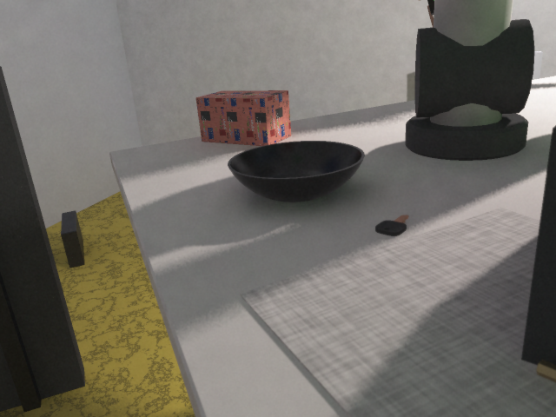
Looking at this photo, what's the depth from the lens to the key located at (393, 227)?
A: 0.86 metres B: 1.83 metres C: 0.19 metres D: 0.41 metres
D
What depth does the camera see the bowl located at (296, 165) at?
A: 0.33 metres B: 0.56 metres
B
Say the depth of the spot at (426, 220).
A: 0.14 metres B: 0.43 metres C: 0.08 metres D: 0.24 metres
B
